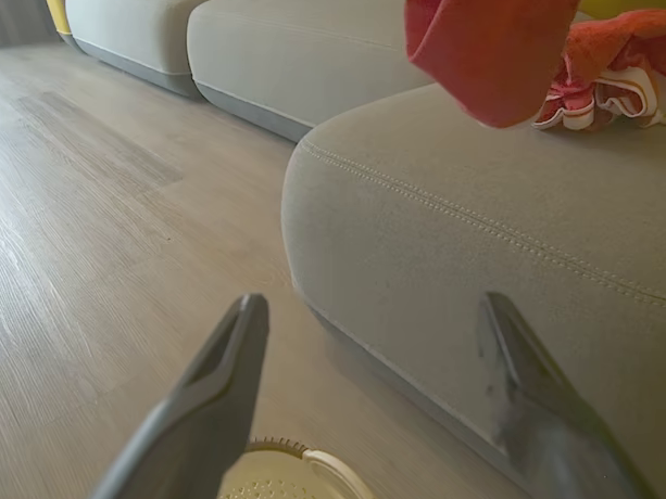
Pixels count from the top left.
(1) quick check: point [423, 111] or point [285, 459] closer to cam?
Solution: point [285, 459]
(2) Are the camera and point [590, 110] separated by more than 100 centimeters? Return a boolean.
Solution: false
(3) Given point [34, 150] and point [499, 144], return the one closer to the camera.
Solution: point [499, 144]
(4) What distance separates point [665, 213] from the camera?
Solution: 39.3 centimeters
